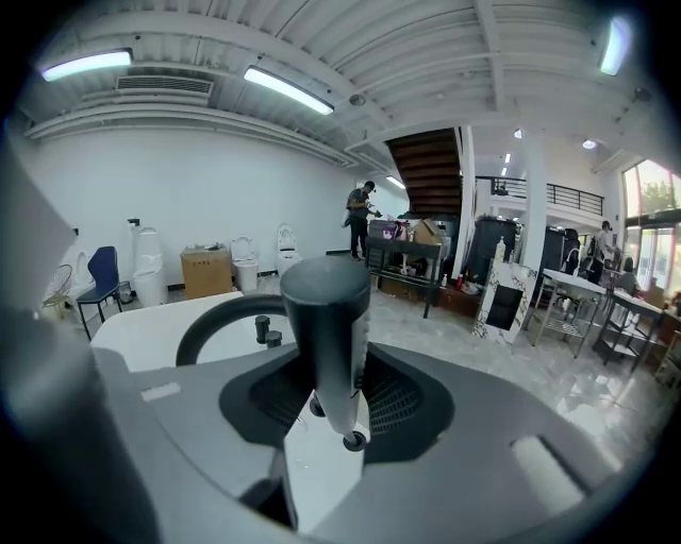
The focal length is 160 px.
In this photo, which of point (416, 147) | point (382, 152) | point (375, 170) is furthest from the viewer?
point (375, 170)

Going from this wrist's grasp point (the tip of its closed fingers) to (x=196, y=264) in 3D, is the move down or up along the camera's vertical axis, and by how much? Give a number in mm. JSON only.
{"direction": "up", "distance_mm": 77}

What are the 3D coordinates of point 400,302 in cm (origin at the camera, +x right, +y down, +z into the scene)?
(87.2, 52.6, 222.0)

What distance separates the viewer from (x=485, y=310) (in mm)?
1289

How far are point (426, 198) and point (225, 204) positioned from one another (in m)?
4.295

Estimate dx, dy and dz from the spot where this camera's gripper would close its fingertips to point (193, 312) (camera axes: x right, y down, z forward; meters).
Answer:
(-0.688, 0.168, 0.479)

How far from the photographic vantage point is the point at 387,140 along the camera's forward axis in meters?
2.544

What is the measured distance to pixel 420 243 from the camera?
1739 millimetres

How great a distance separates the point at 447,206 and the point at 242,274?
14.810 feet

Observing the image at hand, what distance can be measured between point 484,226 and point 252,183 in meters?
3.648

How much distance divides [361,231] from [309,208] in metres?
1.230

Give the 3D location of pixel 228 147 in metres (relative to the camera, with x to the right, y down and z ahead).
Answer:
(-1.830, -1.946, 1.943)

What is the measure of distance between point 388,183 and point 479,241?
4433 millimetres

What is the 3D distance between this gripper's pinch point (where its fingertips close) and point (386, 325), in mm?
1715

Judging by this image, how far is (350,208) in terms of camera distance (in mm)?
3262

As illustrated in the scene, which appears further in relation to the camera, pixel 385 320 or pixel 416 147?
pixel 416 147

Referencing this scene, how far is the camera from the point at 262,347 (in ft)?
1.498

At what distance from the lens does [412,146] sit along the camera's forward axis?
2.562 meters

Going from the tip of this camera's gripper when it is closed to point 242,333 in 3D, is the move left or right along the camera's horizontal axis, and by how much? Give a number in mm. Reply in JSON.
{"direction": "left", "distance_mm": 356}

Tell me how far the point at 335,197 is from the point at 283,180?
1397 millimetres

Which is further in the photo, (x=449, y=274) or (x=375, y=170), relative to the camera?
(x=375, y=170)

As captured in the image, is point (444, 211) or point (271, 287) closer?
point (271, 287)

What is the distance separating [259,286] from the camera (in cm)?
246.5

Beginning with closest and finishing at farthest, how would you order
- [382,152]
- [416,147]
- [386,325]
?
[386,325] → [416,147] → [382,152]

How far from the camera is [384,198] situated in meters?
5.297

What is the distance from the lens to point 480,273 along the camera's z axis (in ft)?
5.833

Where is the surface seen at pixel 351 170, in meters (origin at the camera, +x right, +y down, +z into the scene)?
(0.302, -2.589, 3.968)
